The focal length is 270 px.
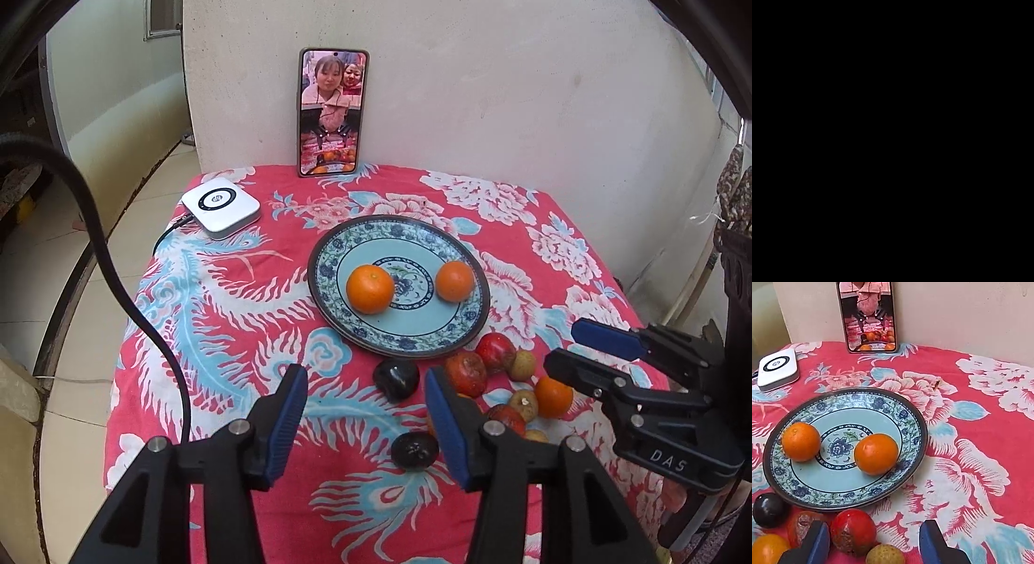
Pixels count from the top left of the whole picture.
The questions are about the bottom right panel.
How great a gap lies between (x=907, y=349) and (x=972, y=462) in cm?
21.1

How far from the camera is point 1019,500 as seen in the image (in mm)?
184

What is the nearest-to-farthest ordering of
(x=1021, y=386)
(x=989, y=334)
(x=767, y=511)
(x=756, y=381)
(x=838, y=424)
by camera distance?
(x=767, y=511) < (x=838, y=424) < (x=1021, y=386) < (x=989, y=334) < (x=756, y=381)

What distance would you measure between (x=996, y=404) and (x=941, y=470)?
0.364 ft

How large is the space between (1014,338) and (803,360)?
30.4cm

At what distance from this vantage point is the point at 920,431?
0.228m

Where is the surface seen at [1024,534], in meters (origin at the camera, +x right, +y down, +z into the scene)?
(0.097, 0.076, 0.161)

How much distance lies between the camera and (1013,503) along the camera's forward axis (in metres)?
0.182

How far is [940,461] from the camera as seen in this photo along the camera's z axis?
0.220 meters

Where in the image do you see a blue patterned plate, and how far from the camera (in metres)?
(909,424), 0.245 metres

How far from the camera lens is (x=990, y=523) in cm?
17.2

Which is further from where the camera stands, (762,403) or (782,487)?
(762,403)

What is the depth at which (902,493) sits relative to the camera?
0.198 metres

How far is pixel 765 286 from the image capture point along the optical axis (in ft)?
4.233

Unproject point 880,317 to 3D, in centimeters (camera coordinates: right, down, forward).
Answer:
(-1.5, -14.5, 34.3)

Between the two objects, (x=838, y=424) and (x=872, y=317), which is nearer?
(x=838, y=424)

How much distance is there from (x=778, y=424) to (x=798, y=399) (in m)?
0.055

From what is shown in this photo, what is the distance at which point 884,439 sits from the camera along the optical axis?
200mm
